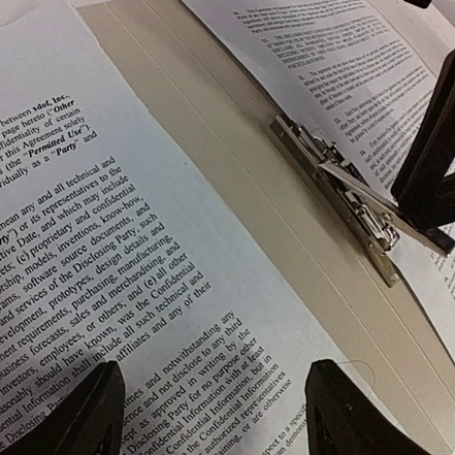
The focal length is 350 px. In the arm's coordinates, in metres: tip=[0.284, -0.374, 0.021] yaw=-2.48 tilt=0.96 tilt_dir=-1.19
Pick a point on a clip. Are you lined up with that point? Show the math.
Clip: at (337, 192)
Spot straight below the gripper: (192, 380)
Error right in the picture ≈ 0.066 m
Error up in the picture ≈ 0.080 m
Picture right, in the arm's axes = (cos(yaw), sin(yaw)) = (cos(-2.48), sin(-2.48)) = (-0.789, -0.614)
Picture up, in the arm's axes = (-sin(yaw), cos(yaw)) = (0.614, -0.789)
Move = error right × picture right + error up × picture up = 0.066 × (-0.789, -0.614) + 0.080 × (0.614, -0.789) = (-0.003, -0.104) m
Goal = tip + move = (0.284, -0.374) + (-0.003, -0.104) = (0.281, -0.478) m
Distance to move = √((-0.003)² + (-0.104)²) = 0.104 m
Lined up (within 0.02 m)? 0.104 ≥ 0.02, so no
